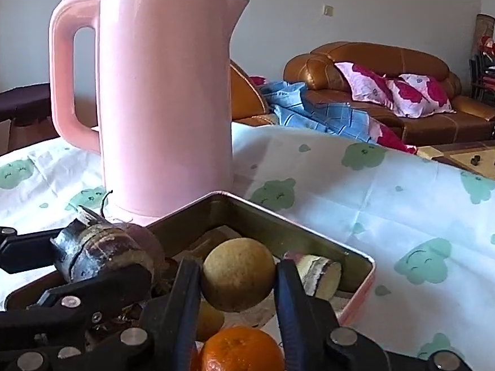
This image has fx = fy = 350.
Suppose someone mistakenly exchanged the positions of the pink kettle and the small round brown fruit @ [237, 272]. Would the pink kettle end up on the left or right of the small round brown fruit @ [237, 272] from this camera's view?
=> right
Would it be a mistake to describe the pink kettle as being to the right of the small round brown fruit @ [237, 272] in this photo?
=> yes
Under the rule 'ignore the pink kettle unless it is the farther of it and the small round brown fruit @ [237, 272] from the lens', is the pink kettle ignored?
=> no
